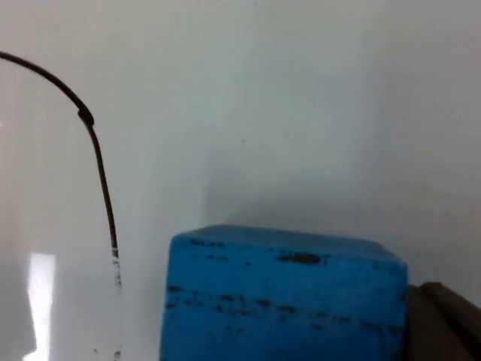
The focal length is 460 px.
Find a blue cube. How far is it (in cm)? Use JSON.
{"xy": [285, 297], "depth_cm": 9.9}
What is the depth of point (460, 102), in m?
0.141
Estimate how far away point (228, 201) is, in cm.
15.1
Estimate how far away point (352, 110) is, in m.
0.146
